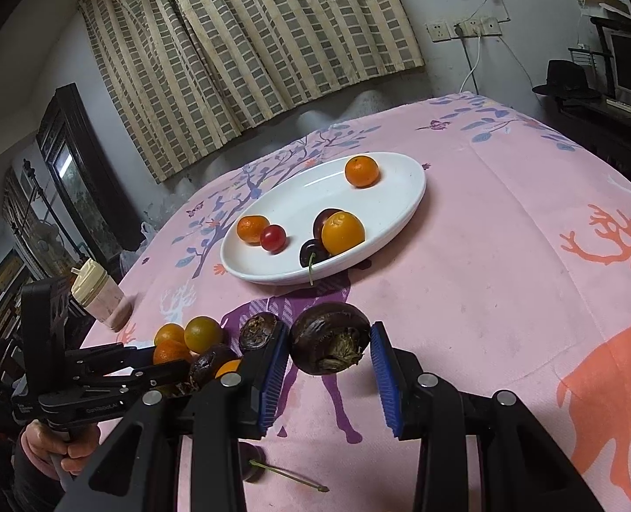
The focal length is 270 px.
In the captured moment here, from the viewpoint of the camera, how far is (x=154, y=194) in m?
1.430

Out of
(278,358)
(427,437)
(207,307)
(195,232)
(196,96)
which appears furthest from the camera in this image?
(196,96)

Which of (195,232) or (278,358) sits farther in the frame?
(195,232)

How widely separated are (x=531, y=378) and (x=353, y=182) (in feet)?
0.999

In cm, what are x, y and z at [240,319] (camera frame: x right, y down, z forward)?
(-7.5, 6.3, 25.6)

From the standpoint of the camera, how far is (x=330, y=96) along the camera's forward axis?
997 mm

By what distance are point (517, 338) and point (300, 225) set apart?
0.274m

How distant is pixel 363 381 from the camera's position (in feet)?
0.511

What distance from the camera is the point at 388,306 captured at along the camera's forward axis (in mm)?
192

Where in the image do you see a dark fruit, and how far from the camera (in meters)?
(329, 340), 0.111 meters

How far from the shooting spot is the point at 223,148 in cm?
120.4

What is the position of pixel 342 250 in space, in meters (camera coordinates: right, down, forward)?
(0.021, -0.005, 0.214)

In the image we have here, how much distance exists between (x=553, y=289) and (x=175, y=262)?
53.2 cm

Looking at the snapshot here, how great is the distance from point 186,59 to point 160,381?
1.166 m

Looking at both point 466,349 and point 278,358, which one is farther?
point 466,349

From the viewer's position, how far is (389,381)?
76 mm

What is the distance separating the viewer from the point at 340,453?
0.403 feet

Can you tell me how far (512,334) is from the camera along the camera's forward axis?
125 mm
